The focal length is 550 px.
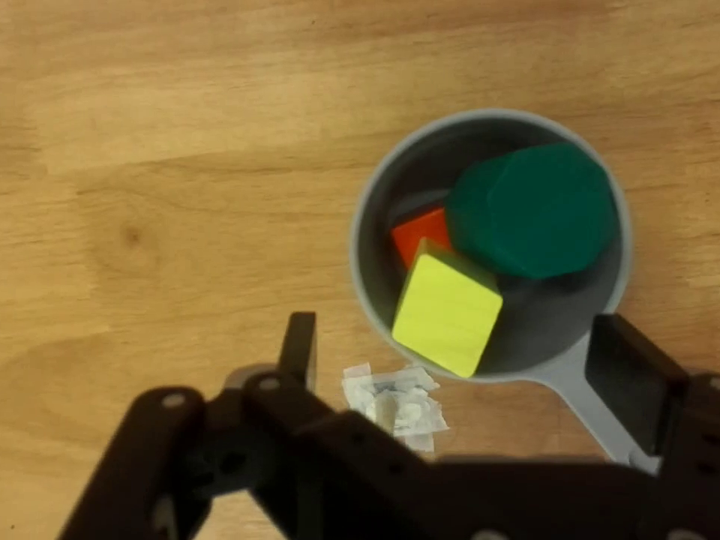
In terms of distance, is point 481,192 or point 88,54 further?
point 88,54

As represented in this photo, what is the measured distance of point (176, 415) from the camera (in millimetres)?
103

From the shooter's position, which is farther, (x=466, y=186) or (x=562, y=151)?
(x=466, y=186)

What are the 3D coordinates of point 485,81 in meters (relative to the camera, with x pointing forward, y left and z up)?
(0.216, -0.049, 0.074)

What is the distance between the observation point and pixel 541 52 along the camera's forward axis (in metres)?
0.211

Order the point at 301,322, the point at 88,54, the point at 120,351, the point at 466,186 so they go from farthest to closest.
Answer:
the point at 120,351
the point at 88,54
the point at 466,186
the point at 301,322

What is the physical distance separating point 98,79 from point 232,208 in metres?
0.078

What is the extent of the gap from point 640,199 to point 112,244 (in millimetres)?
226

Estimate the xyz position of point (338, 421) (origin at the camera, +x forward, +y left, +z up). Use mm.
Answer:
(96, 4, -27)

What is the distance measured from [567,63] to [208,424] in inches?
7.27

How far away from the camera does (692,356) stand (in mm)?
230

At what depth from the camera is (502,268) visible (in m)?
0.169

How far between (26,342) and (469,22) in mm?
249

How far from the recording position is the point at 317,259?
0.240 metres

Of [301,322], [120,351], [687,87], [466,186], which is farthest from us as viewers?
[120,351]

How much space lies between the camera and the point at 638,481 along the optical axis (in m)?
0.091

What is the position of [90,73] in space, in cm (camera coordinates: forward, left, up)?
(23.3, 11.5, 8.4)

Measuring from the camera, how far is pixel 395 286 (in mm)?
208

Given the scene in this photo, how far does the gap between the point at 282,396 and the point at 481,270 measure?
9.1cm

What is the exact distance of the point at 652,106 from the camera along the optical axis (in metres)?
0.211

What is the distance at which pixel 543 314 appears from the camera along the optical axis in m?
0.199

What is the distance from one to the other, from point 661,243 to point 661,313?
29mm

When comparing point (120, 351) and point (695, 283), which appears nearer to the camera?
point (695, 283)
